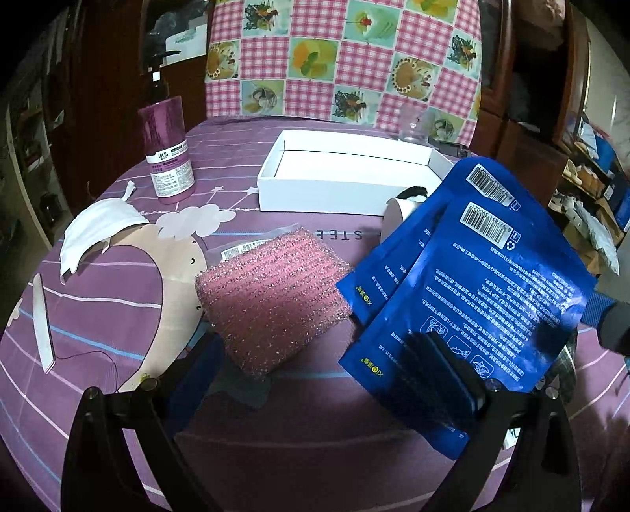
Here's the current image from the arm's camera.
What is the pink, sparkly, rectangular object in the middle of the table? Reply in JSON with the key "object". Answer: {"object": "sponge"}
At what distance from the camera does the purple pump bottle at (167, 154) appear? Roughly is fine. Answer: The depth is 22 cm.
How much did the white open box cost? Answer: Can't tell from the photo.
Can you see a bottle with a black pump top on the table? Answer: Yes, there is a bottle with a black pump top on the table.
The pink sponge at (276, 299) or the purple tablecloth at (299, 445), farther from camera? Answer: The farther one is the pink sponge.
